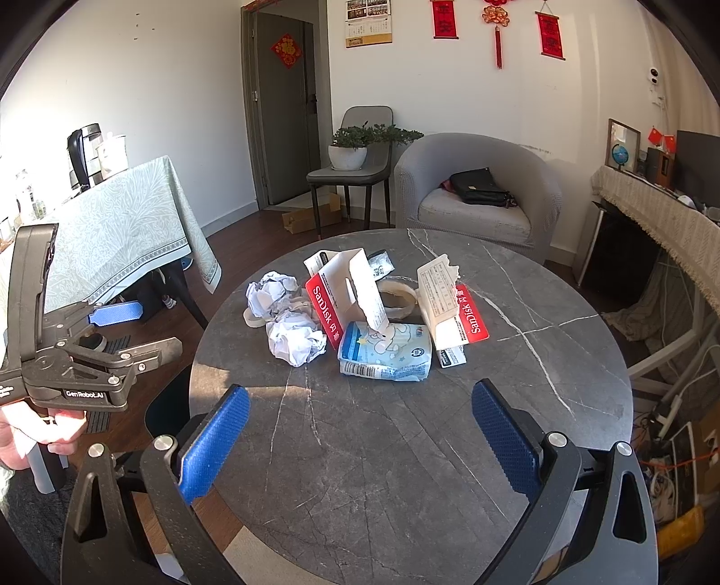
Tell me the distance from the camera to the paper balls at (293, 333). A rough figure will do.
Answer: 225 mm.
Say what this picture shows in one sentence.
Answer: The picture shows an open gripper with blue pads facing a round grey table with crumpled paper, torn packaging and a light blue packet on it, in a furnished room.
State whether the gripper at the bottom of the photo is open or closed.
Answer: It is open.
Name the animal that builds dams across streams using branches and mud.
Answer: The beaver builds dams across streams using branches and mud.
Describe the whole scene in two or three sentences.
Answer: A round, dark grey marble-patterned table stands in a room, with crumpled white paper, torn red and white SanDisk packaging, a roll of tape and a light blue packet grouped on it. Behind it are a grey armchair with a black bag on it, a chair with a potted plant, and a white wall with red hanging decorations. Gripper jaws with blue pads reach in from the bottom, and a hand holds another gripper device on the left.
